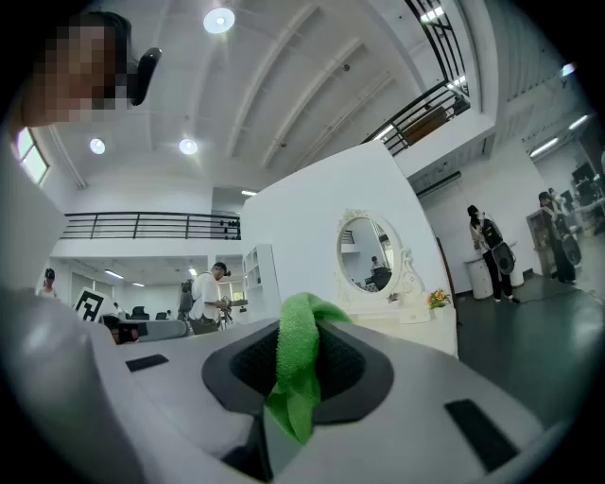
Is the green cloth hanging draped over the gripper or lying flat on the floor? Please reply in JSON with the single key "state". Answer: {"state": "draped over the gripper"}
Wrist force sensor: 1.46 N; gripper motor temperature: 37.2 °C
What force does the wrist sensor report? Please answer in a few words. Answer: 1.46 N
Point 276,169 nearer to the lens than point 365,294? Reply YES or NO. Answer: NO
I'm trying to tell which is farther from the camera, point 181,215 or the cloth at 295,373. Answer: point 181,215
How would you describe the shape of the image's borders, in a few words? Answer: Dark, rounded fisheye vignetting
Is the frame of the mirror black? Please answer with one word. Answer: No
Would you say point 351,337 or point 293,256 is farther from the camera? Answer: point 293,256
